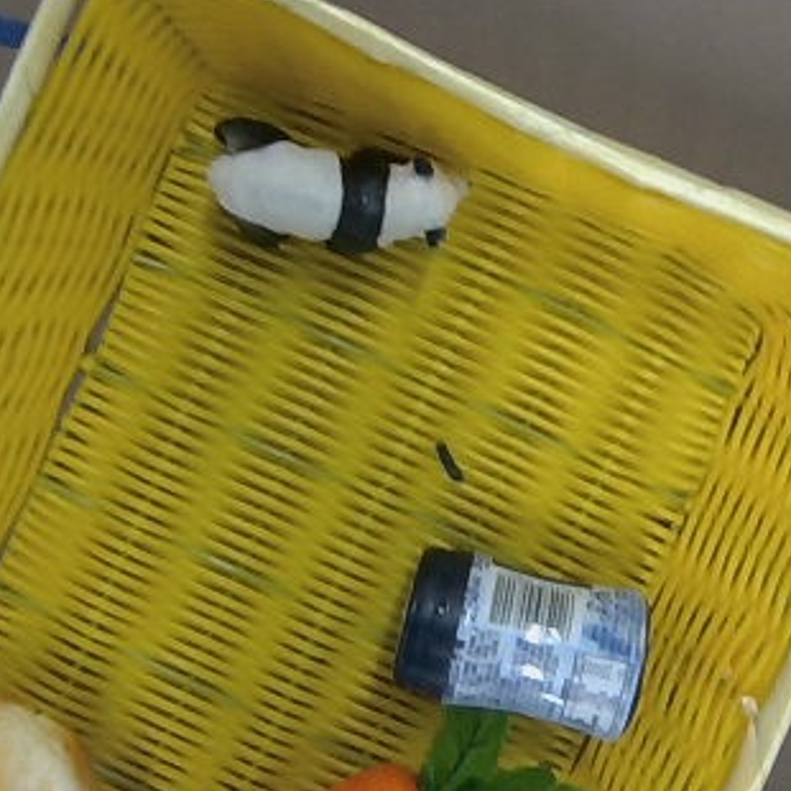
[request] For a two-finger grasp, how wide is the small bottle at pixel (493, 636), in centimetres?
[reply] About 4.2 cm
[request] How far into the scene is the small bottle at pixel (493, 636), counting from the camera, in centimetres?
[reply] About 37.7 cm
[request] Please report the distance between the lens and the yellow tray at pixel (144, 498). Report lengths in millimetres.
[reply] About 417 mm
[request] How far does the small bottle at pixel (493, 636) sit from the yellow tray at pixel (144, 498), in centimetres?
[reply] About 13.5 cm
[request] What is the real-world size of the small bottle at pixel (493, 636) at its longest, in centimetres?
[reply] About 7.7 cm
